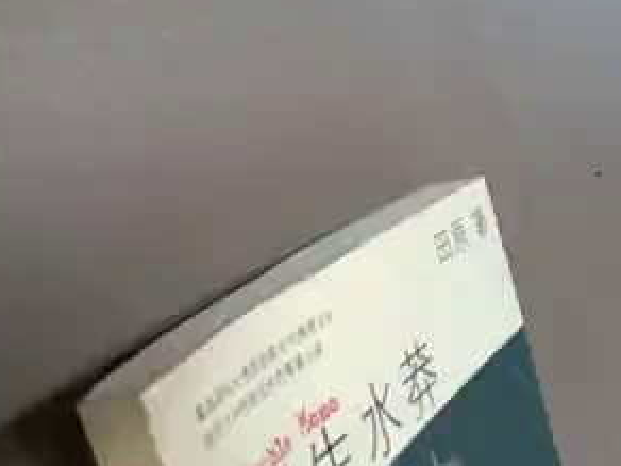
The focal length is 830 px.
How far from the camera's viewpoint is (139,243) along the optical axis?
0.183 metres

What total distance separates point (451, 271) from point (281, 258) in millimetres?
43

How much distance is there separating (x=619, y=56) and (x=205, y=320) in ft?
0.936

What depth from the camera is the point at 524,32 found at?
0.321 meters

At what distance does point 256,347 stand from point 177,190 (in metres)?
0.059

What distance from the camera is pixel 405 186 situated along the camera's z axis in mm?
254

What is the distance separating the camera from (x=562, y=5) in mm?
347

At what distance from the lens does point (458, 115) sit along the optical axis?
280 mm

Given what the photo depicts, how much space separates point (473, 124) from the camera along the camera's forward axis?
0.938ft

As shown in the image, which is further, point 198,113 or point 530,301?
point 530,301

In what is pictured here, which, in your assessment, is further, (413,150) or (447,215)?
(413,150)

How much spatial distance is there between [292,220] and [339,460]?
0.077m

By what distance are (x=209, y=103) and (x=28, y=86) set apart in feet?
0.156

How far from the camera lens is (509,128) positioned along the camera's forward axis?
302 millimetres

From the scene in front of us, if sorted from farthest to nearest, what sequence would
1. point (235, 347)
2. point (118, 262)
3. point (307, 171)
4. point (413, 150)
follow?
point (413, 150), point (307, 171), point (118, 262), point (235, 347)

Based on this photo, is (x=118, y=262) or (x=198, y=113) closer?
(x=118, y=262)

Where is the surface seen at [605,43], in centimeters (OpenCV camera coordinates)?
(12.9, -8.3, 37.0)

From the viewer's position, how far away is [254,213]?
0.209m

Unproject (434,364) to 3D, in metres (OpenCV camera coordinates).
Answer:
(0.029, 0.031, 0.194)

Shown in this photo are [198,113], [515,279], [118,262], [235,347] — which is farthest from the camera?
[515,279]

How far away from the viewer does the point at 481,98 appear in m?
0.293

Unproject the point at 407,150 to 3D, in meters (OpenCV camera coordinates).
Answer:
(0.030, -0.025, 0.257)

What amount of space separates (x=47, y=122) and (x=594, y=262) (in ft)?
0.768
